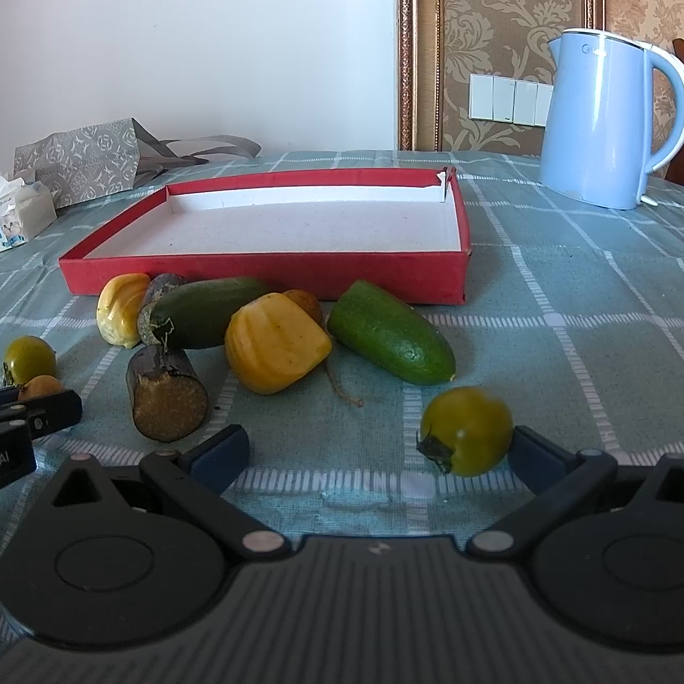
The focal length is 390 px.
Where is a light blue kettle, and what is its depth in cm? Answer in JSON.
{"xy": [598, 116], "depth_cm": 37.2}
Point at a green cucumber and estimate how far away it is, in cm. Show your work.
Location: (393, 332)
Edges: (337, 301), (455, 373)
Size in pixels = √((455 - 337)² + (373 - 301)²) = 138 px
Real size ≈ 6.6 cm
Distance from the camera = focal length · real size / size in pixels = 390 · 6.6 / 138 = 18.7 cm
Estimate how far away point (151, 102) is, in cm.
66.4
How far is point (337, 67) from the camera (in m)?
0.655
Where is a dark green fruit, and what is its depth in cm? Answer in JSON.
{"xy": [206, 312], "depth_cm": 16.8}
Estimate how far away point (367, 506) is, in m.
0.134
